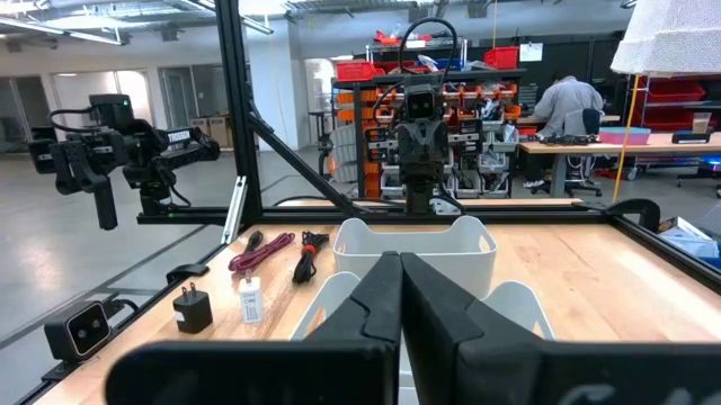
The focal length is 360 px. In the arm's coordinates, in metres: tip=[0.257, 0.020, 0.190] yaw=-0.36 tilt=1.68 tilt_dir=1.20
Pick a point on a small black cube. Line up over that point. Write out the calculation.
Small black cube: at (192, 304)
Going straight down, the gripper lands: below the image
Gap right in the image ~ -0.214 m
Gap up in the image ~ 0.275 m
Image right, in the arm's axes = (cos(yaw), sin(yaw)) = (cos(-0.36), sin(-0.36)) = (0.936, -0.352)
Image up, in the arm's axes = (-sin(yaw), cos(yaw)) = (0.352, 0.936)
Move = gap right * image right + gap up * image up = -0.214 * (0.936, -0.352) + 0.275 * (0.352, 0.936) = (-0.104, 0.333) m
Target = tip + move = (0.257, 0.020) + (-0.104, 0.333) = (0.153, 0.353) m
Distance to move = sqrt((-0.104)**2 + 0.333**2) = 0.349 m
Lined up already (within 0.02 m)? 0.349 >= 0.02, so no
